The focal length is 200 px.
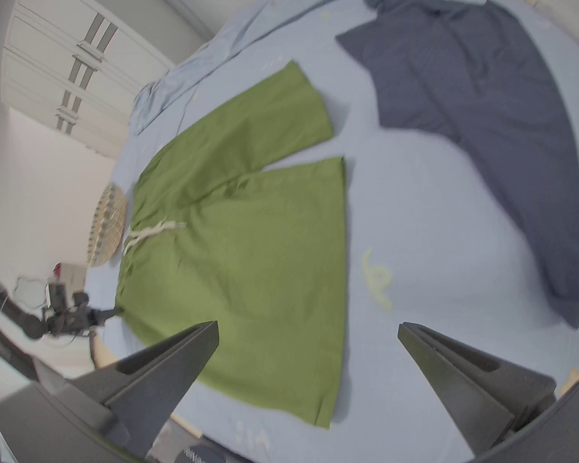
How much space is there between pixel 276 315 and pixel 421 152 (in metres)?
0.21

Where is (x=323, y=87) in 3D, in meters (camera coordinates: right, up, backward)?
(0.047, 0.213, -0.250)

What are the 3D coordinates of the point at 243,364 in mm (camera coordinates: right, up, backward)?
(-50, -138, -182)

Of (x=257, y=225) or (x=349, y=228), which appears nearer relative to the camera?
(x=349, y=228)

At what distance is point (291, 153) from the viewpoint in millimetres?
232

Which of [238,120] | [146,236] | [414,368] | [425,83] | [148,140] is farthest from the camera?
[148,140]

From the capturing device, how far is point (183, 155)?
1.284ft

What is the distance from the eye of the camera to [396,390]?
119 mm

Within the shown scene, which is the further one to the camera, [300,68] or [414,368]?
[300,68]

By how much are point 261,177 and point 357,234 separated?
133 mm

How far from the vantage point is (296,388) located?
14.9 cm

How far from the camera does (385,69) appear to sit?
0.20 m

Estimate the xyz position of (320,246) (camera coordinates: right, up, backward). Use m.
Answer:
(0.028, -0.013, -0.181)

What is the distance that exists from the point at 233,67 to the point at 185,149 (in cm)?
28.4

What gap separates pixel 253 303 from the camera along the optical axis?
0.20 meters

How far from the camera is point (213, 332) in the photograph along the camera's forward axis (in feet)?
0.28

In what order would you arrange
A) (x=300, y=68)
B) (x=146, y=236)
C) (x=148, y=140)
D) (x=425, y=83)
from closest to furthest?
(x=425, y=83), (x=300, y=68), (x=146, y=236), (x=148, y=140)

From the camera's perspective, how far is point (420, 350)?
0.219 feet

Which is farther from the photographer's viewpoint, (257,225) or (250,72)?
(250,72)

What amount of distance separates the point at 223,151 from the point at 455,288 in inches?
11.42

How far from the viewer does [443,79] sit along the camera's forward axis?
0.15 m

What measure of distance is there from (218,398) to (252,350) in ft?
0.35

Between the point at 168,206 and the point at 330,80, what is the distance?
324mm
